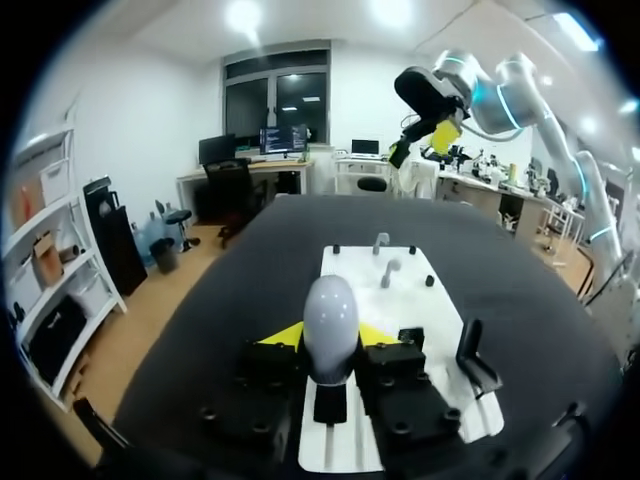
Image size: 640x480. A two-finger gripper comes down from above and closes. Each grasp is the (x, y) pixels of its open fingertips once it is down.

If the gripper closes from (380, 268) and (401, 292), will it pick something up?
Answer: Yes

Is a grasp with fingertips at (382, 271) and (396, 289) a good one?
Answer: Yes

